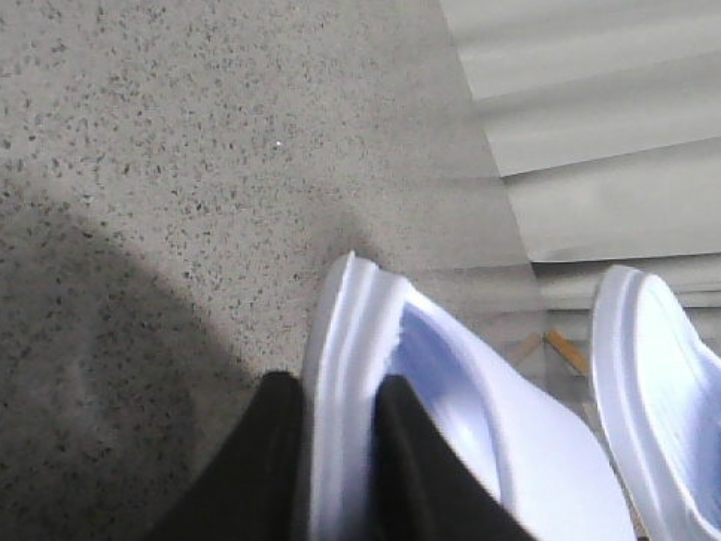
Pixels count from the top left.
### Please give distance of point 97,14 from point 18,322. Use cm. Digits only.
10.7

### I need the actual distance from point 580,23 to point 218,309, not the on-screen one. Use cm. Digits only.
51.7

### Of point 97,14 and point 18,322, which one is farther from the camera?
point 97,14

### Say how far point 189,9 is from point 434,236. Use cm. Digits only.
33.7

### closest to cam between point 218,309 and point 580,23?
point 218,309

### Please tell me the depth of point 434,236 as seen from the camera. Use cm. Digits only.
59.3

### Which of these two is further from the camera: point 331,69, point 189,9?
point 331,69

